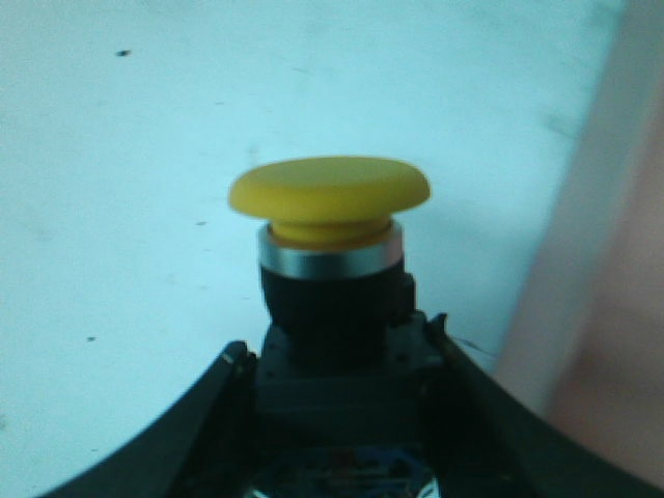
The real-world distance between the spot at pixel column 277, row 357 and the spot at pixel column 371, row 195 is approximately 4 centimetres.
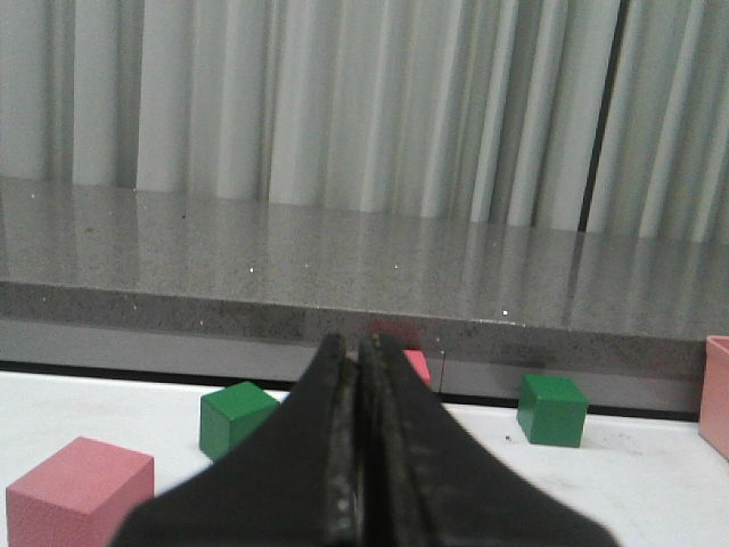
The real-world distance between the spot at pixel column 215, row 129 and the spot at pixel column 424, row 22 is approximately 48 centimetres.
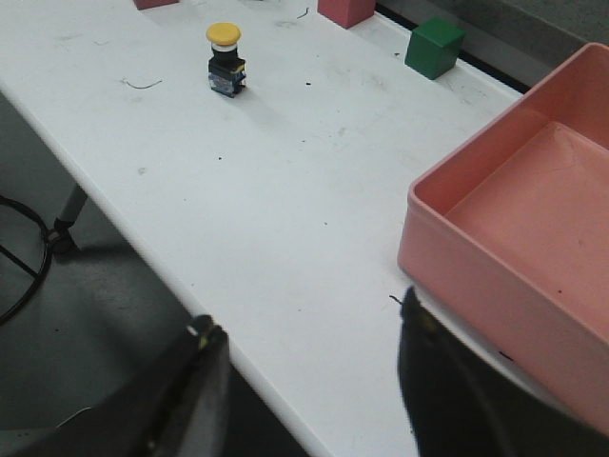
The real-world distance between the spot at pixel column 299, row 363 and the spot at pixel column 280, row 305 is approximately 5 centimetres.
